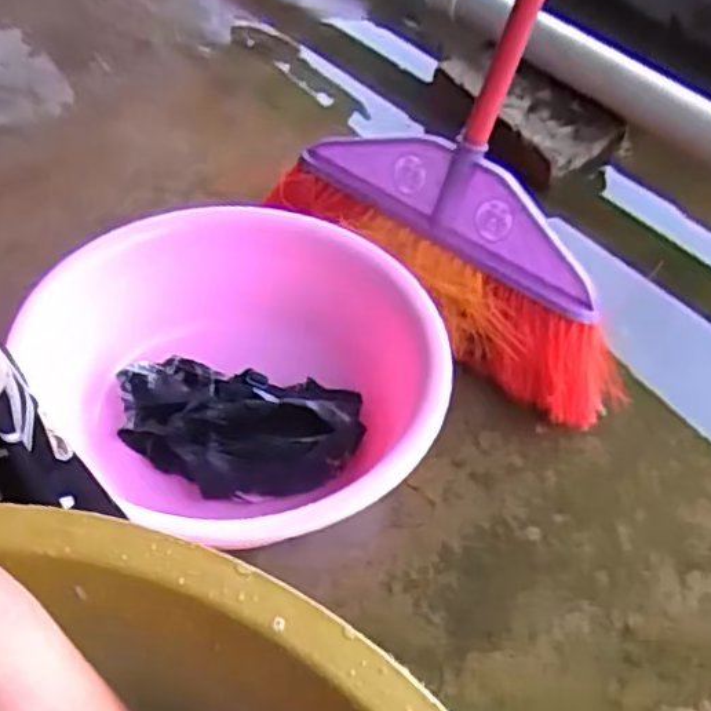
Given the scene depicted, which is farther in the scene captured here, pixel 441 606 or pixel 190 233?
pixel 190 233

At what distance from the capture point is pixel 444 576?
2.150 feet

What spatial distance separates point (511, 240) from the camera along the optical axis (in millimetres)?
764

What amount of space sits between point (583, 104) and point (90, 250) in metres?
0.587

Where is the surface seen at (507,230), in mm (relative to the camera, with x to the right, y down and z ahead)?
(129, -102, 765)

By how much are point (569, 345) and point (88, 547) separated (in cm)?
54.1

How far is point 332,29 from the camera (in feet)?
4.380

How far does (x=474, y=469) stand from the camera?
73.2 centimetres

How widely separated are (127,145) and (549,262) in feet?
1.818

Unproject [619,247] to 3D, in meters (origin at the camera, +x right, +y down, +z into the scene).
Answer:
(0.289, -0.110, 0.993)

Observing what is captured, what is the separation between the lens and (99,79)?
3.645 ft

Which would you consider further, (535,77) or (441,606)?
(535,77)

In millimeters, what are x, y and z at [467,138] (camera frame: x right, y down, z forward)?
(88, -176, 742)

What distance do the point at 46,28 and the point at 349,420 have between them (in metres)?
0.819

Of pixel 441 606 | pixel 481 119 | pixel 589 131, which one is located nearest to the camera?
pixel 441 606

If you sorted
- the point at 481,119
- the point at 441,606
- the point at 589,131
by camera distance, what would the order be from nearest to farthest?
the point at 441,606 → the point at 481,119 → the point at 589,131

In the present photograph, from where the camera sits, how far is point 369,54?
134.8 centimetres

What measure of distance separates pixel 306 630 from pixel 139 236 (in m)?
0.533

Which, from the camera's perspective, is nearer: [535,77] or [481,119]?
[481,119]

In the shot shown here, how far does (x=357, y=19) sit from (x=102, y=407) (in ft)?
2.764

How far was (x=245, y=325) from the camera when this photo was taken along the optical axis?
31.23 inches

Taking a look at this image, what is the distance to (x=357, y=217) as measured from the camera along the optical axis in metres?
0.813

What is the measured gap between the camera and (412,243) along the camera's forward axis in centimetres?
79.8
